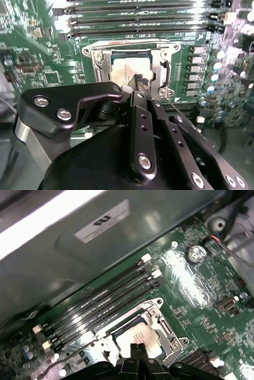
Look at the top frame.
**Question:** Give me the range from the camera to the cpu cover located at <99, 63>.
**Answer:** 16.9 cm

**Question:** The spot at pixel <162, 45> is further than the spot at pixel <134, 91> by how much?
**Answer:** 3.3 cm

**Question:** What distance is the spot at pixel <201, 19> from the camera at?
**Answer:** 14.8 cm

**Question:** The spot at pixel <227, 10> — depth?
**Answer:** 13.4 cm

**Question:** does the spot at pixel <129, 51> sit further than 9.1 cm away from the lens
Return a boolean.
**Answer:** true

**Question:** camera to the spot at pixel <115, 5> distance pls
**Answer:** 14.0 cm

